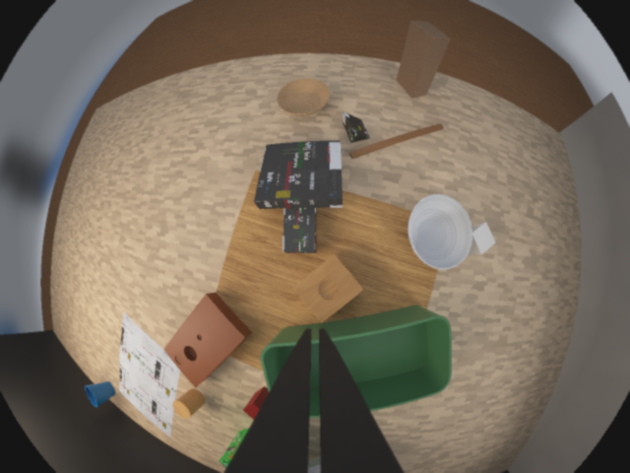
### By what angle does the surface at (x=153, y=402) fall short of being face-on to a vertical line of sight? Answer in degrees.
0°

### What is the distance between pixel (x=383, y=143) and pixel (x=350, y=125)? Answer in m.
0.07 m

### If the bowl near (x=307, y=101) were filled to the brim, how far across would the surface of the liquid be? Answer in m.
0.10 m

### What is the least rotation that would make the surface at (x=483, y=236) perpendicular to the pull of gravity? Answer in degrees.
0°

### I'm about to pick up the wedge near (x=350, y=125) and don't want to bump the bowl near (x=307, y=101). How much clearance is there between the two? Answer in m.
0.04 m

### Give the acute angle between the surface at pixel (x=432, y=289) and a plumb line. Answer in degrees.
86°

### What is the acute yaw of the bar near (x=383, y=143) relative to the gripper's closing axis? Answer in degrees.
23°

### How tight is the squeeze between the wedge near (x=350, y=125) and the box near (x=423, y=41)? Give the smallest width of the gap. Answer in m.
0.13 m

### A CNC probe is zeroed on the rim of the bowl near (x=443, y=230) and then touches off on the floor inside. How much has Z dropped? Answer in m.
0.04 m

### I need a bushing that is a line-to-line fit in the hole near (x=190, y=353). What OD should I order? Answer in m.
0.03 m

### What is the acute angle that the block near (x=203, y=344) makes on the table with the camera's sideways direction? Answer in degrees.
47°

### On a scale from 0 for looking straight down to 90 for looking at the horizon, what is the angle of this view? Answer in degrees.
10°

